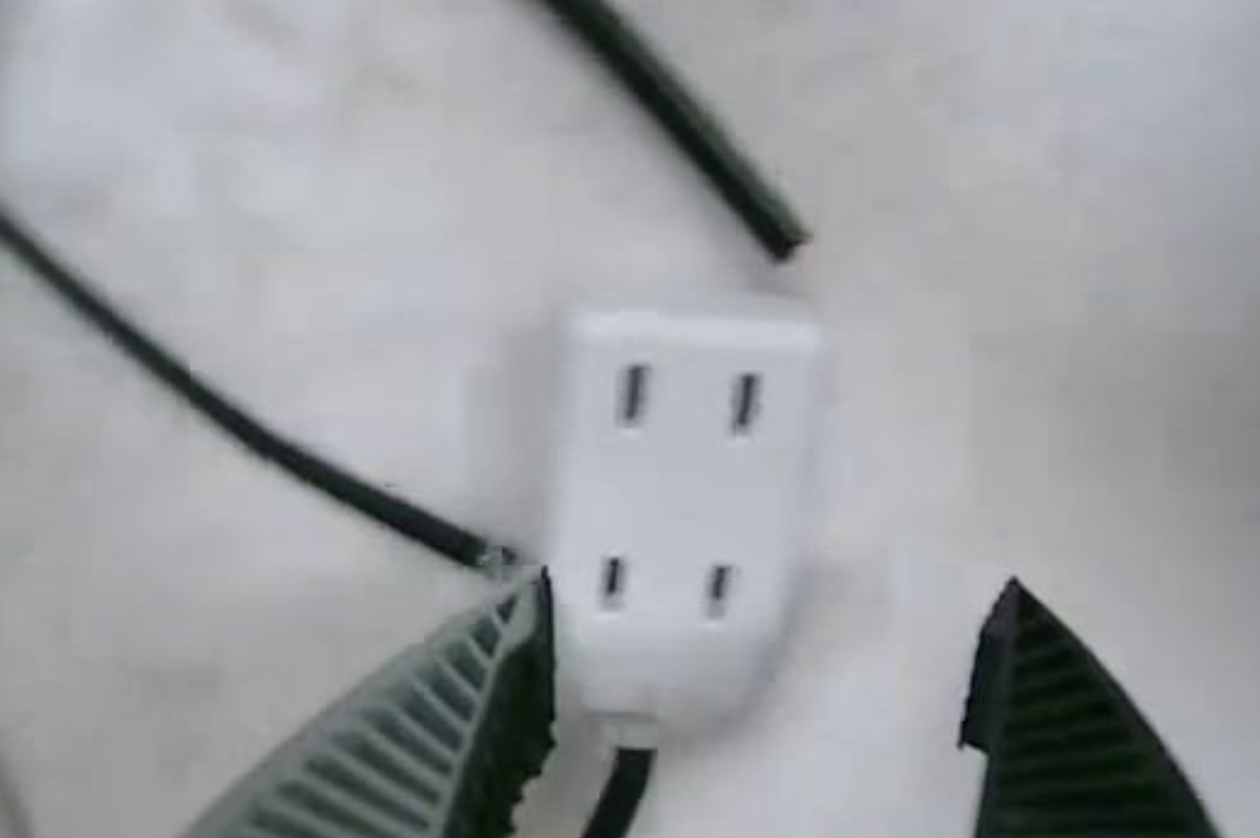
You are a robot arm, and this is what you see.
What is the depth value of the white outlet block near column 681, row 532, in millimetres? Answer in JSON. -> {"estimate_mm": 131}
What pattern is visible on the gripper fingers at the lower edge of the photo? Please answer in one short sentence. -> The gripper fingers have a series of parallel ribs running across them.
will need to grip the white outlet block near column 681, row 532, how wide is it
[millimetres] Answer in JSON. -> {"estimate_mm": 30}
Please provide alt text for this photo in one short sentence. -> Two dark gripper fingers are positioned near a white power outlet block with a dark cord on a pale surface.
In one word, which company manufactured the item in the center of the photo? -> Unknown
